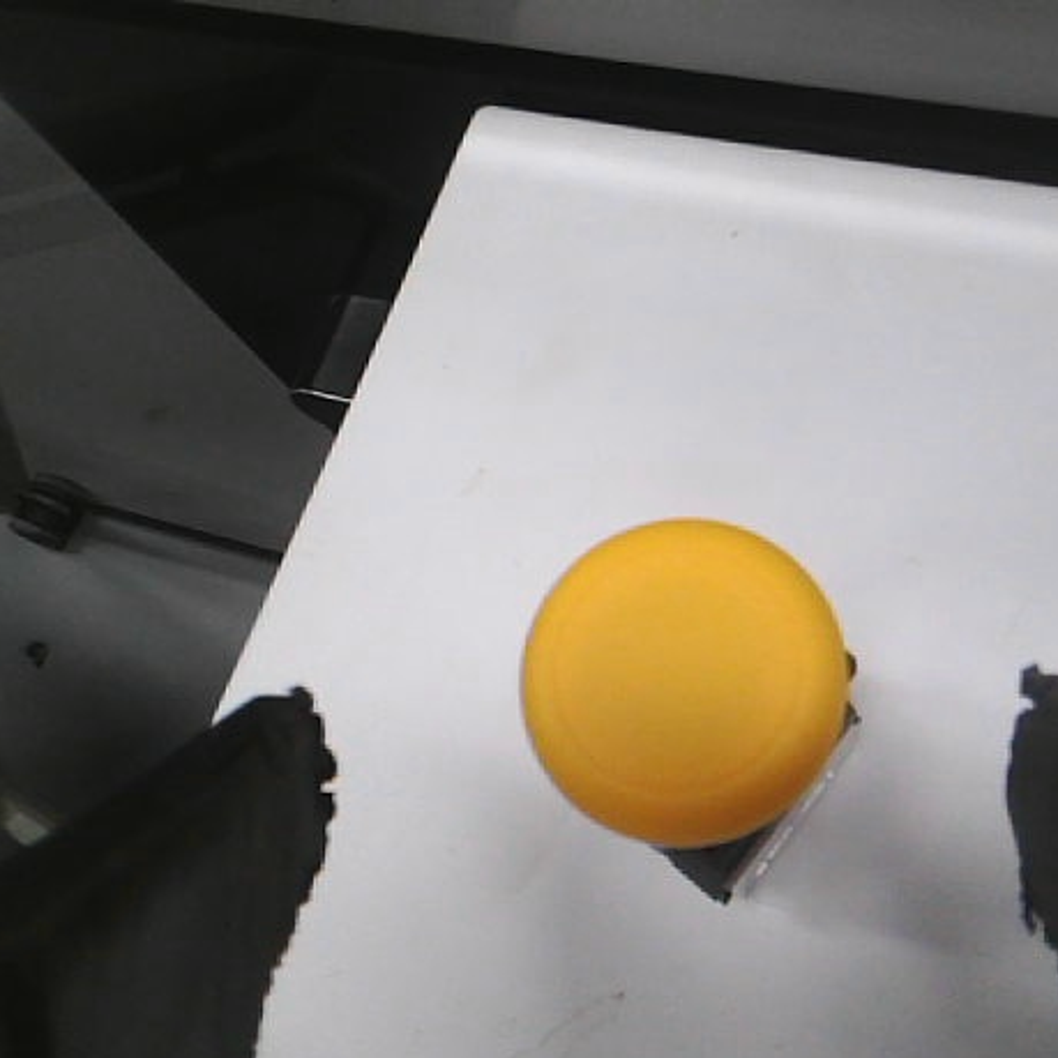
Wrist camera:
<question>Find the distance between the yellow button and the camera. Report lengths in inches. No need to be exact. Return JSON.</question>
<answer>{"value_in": 5}</answer>
